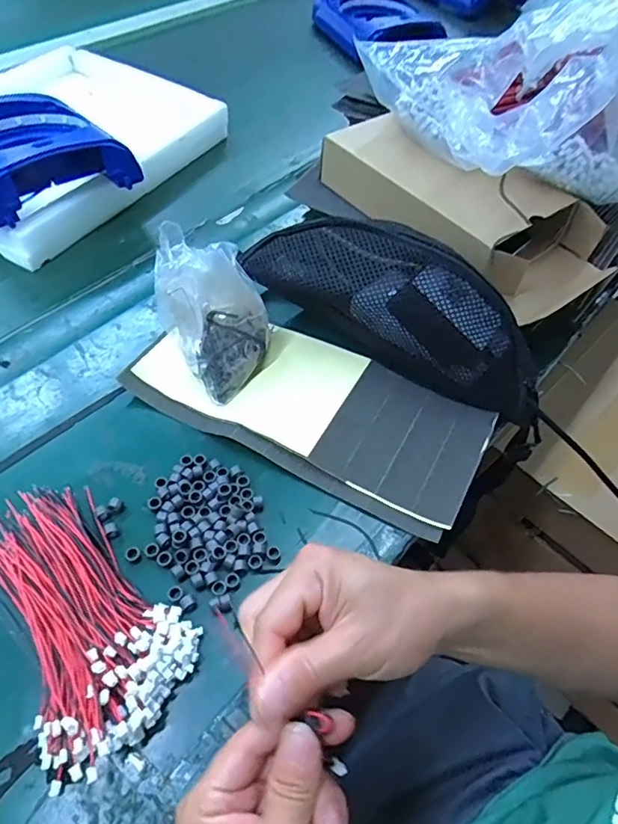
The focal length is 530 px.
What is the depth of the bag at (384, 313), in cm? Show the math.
Opposite edges: (249, 248), (536, 420)
Real size ≈ 29.1 cm
Size in pixels = √((536 − 249)² + (420 − 248)²) = 335 px
Distance from the camera = focal length × real size ÷ size in pixels = 530 × 29.1 ÷ 335 = 46.0 cm
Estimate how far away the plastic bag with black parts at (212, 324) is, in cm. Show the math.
Opposite edges: (163, 222), (250, 380)
Real size ≈ 15.3 cm
Size in pixels = √((250 − 163)² + (380 − 222)²) = 180 px
Distance from the camera = focal length × real size ÷ size in pixels = 530 × 15.3 ÷ 180 = 45.0 cm
